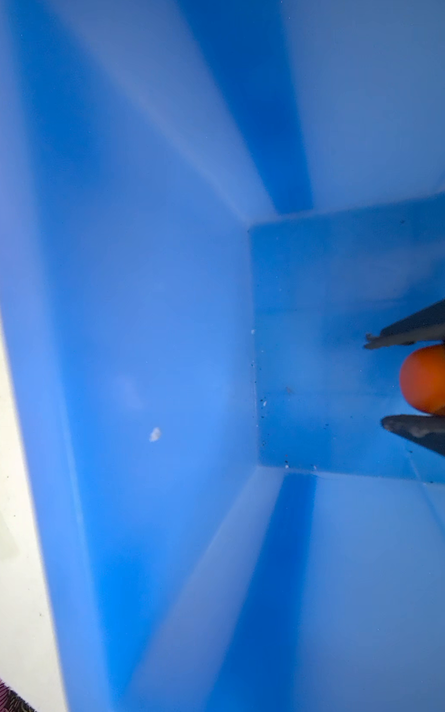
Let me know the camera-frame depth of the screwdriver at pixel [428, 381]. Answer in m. 0.078
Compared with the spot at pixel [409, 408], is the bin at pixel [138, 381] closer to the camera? yes
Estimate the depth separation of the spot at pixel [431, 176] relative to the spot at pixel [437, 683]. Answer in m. 0.055
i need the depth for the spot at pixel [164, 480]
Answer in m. 0.075
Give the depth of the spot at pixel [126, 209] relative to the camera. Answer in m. 0.066
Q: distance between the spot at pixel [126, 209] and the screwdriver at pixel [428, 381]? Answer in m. 0.083
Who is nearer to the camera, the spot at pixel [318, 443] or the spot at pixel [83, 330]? spot at pixel [83, 330]
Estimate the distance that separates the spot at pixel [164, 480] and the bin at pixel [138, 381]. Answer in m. 0.029
